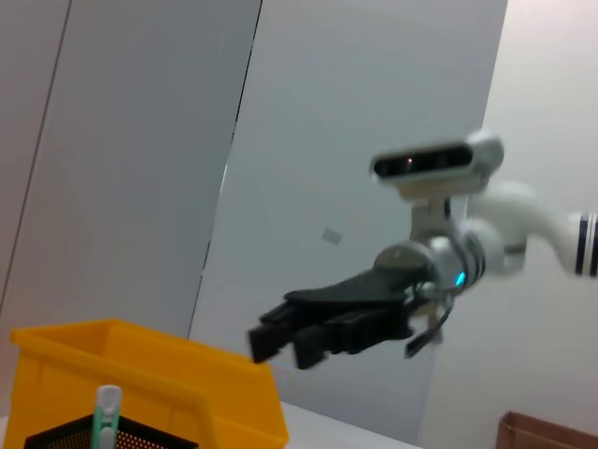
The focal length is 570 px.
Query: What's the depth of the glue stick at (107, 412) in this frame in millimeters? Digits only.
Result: 351
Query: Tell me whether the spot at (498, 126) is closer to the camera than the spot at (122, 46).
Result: no
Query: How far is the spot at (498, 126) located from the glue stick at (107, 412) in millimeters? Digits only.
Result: 2398
